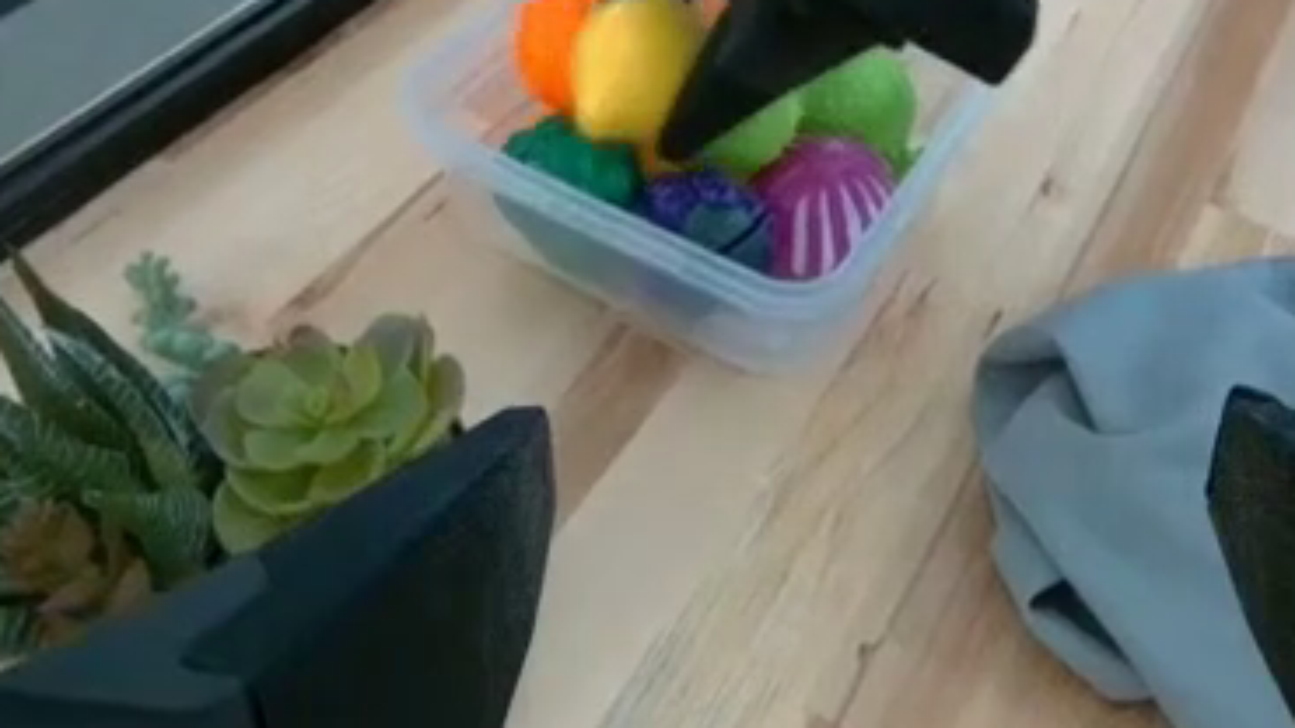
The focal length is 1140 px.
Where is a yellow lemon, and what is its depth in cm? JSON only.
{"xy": [638, 36], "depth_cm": 33.7}
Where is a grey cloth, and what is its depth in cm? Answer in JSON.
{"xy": [1104, 379], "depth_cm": 33.4}
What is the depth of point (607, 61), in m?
0.34
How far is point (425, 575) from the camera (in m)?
0.08
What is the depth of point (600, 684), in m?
0.31
